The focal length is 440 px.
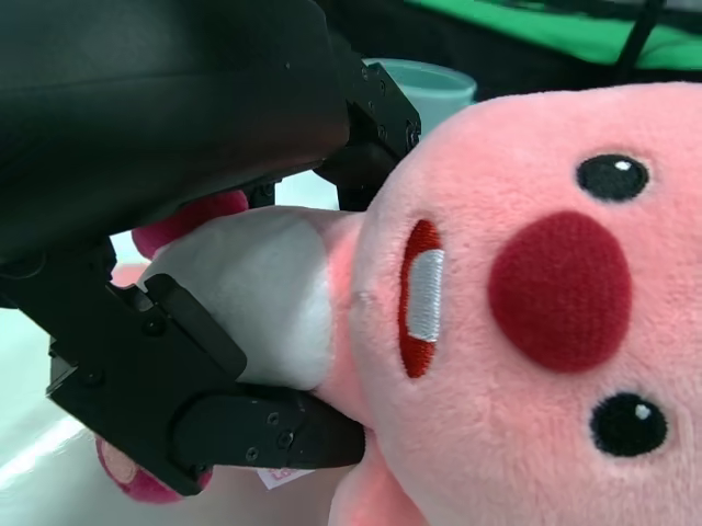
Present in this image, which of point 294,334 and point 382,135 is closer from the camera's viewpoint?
point 294,334

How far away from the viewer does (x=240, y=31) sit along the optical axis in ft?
0.227

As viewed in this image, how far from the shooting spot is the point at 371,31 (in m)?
0.705

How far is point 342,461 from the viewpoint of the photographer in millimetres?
103

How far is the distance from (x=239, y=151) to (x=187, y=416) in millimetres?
52

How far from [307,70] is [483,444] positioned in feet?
0.237

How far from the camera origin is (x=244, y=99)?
0.070 meters

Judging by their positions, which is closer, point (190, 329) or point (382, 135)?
point (190, 329)

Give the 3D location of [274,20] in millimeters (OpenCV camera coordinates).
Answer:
(-14, -42, 75)

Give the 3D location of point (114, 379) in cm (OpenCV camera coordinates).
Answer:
(-4.3, 2.1, 7.7)

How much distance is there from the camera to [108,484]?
14.4 centimetres

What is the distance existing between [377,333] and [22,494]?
14.0cm

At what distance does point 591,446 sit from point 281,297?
60mm

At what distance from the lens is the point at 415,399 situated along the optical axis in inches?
2.87

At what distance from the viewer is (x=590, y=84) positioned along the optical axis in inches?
23.73

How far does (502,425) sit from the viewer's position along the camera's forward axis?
6.5 cm

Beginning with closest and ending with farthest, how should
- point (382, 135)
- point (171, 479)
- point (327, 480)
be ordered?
point (171, 479) → point (382, 135) → point (327, 480)

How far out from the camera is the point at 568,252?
0.061 m

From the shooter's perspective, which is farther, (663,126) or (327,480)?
(327,480)

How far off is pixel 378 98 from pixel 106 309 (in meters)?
0.087

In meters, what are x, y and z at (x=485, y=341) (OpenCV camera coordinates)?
(0.020, 0.012, 0.067)

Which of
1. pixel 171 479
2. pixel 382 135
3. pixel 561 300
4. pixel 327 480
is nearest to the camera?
pixel 561 300
